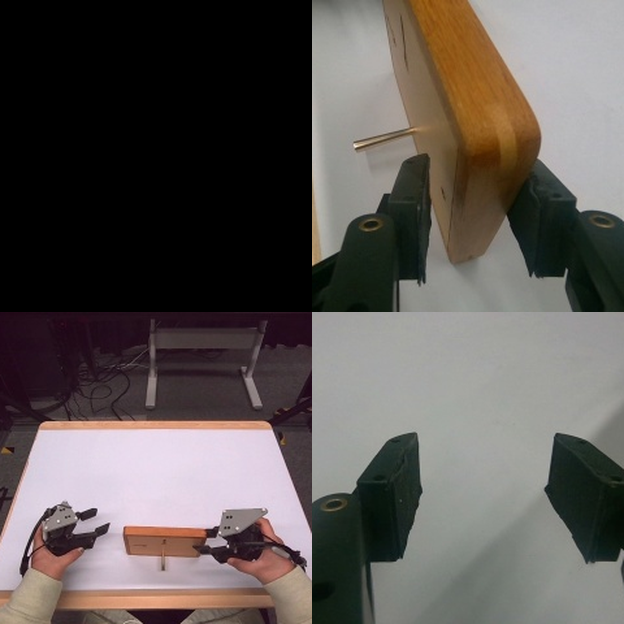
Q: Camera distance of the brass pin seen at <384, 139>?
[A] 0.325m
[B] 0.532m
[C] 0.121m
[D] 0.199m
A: [D] 0.199m
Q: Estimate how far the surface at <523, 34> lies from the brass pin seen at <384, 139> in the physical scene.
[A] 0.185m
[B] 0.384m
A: [A] 0.185m
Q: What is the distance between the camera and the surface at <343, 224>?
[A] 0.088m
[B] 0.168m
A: [B] 0.168m
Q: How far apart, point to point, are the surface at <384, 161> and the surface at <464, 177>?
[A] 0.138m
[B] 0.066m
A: [A] 0.138m
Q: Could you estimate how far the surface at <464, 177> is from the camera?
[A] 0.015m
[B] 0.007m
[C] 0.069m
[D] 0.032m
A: [C] 0.069m
